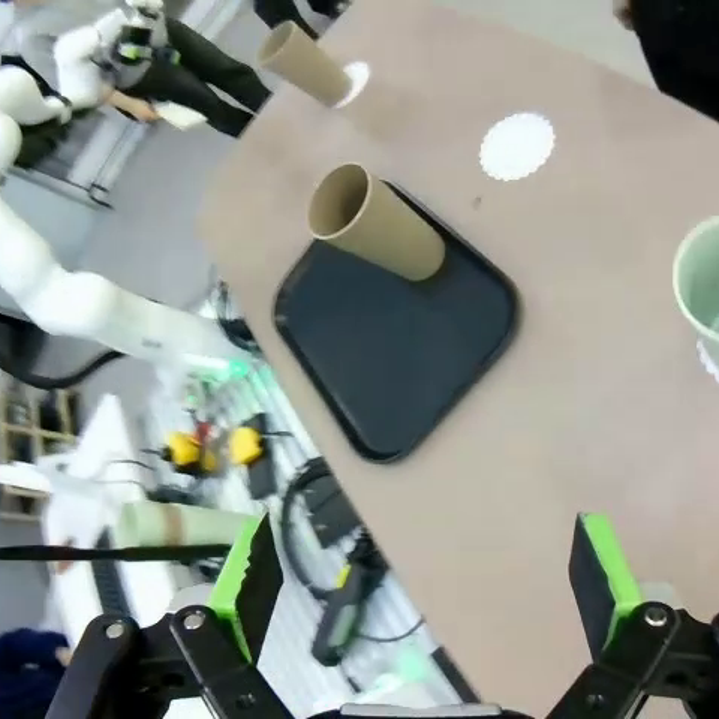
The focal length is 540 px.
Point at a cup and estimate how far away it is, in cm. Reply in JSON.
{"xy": [414, 253], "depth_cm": 58.7}
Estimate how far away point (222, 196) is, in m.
0.966
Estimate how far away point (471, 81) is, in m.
0.671
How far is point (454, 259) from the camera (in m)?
0.619
